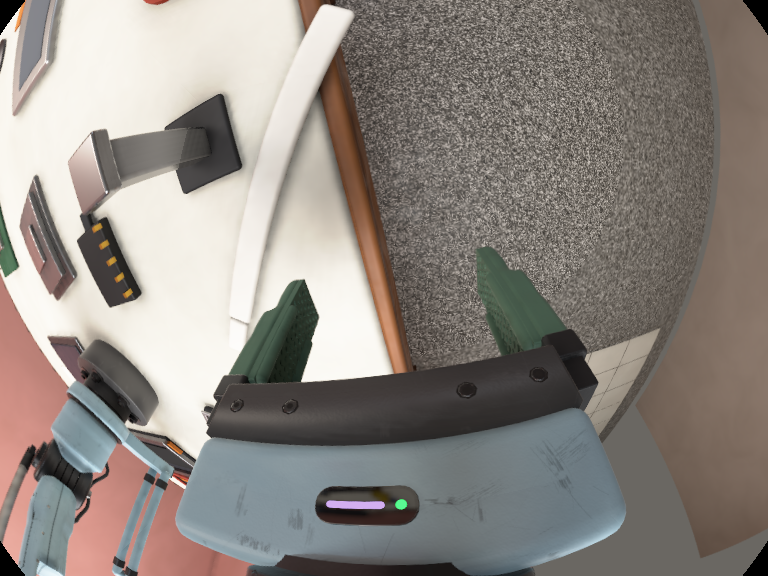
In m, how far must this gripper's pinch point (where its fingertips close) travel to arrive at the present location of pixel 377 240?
0.044

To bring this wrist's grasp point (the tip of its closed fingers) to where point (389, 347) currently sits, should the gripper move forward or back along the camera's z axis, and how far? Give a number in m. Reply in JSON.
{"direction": "forward", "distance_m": 0.077}

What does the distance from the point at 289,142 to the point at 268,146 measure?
1.4cm

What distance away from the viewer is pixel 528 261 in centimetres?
98.6

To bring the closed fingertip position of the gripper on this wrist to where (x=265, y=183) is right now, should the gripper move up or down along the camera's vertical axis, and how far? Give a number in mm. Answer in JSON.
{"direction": "up", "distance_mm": 63}

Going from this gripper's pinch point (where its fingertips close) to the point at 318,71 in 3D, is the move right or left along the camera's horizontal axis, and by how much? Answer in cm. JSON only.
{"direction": "left", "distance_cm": 4.1}

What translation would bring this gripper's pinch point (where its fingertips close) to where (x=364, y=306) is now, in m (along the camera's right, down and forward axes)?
(-0.019, 0.016, 0.055)

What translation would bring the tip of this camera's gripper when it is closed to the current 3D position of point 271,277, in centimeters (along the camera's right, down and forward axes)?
(-8.9, -0.6, 4.4)

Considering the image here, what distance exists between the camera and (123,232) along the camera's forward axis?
0.175 m

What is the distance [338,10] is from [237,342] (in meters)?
0.263

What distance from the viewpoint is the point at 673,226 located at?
83.5cm

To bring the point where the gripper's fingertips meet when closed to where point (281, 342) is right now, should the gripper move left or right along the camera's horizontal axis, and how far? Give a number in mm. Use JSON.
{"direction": "left", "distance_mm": 47}

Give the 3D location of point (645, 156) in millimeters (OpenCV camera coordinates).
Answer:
(1105, -556, 700)

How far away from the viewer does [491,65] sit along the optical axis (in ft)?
2.069

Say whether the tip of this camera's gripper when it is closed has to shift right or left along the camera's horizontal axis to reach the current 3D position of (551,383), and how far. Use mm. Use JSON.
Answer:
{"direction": "right", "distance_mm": 33}

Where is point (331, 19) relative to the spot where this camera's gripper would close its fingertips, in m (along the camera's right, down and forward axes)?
(-0.034, -0.148, -0.053)

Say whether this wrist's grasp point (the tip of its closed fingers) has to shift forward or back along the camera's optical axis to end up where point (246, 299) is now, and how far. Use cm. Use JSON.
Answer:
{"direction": "forward", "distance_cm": 4.5}

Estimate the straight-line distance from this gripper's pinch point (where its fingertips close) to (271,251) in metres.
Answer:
0.094

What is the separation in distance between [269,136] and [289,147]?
1.5 cm

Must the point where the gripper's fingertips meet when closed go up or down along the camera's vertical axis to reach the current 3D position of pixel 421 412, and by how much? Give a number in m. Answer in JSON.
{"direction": "down", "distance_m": 0.029}
